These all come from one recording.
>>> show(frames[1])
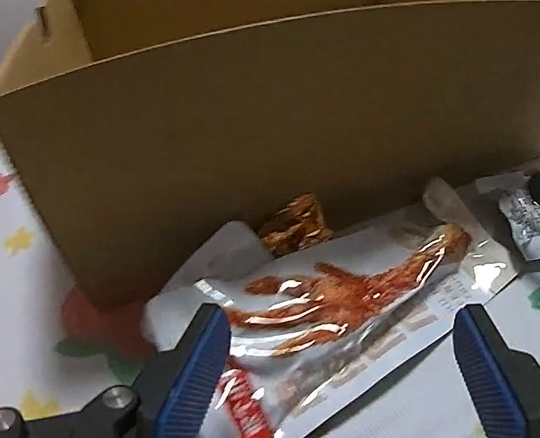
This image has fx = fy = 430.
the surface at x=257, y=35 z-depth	13.3 cm
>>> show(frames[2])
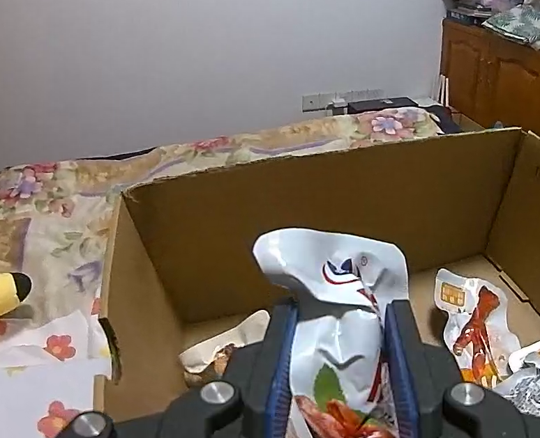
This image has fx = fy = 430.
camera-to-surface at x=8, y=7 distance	144.4 cm
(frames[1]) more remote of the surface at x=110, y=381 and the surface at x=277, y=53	the surface at x=110, y=381
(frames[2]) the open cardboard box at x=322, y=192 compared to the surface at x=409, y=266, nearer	the open cardboard box at x=322, y=192
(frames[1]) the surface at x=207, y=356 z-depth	10.4 cm
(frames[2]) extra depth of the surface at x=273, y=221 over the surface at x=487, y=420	22.5 cm
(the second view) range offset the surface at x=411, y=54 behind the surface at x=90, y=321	128.3 cm
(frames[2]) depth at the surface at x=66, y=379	28.3 cm
